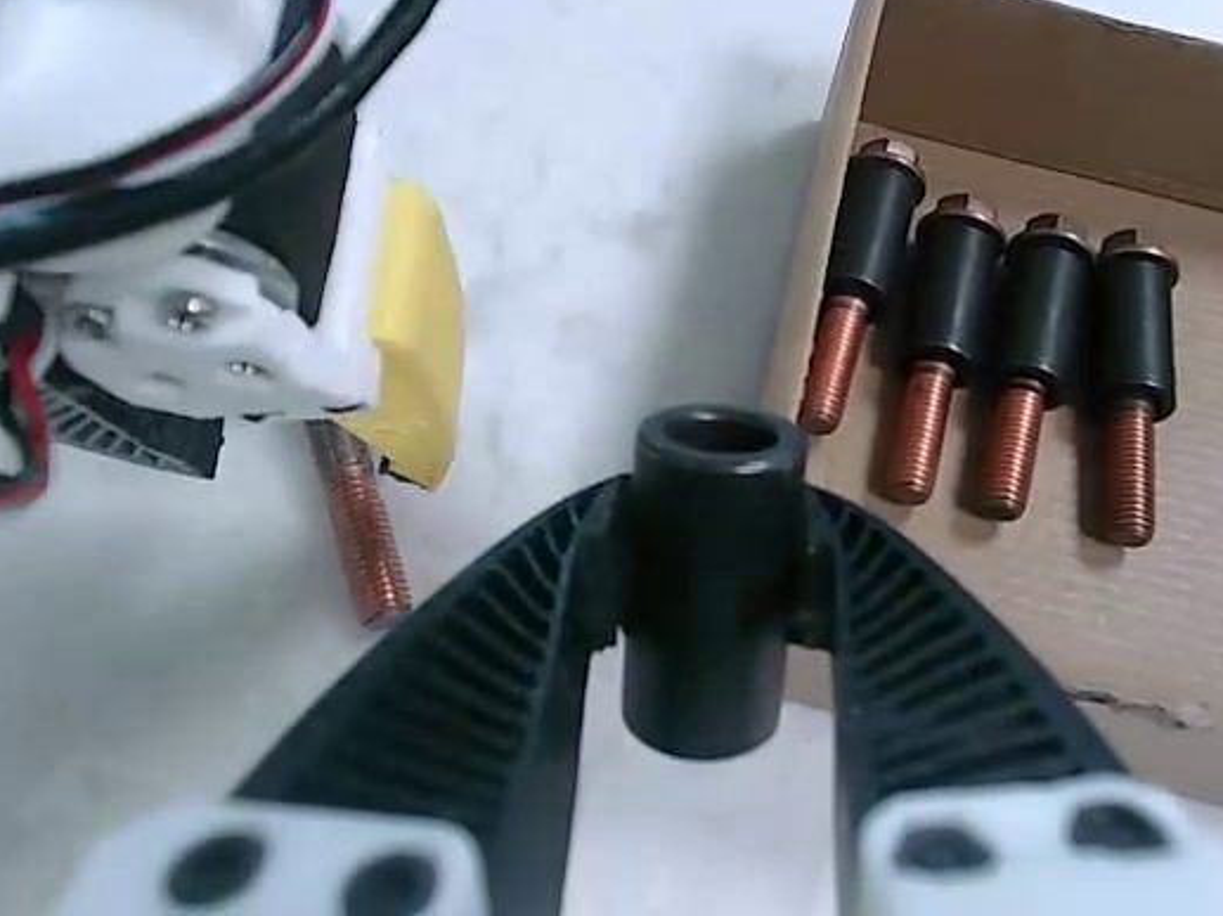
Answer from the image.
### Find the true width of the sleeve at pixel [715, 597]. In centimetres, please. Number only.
2.1

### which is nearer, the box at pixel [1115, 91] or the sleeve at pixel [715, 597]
sleeve

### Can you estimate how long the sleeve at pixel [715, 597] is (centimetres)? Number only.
4.2

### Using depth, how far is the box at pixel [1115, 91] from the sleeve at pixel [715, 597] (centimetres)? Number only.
17.9

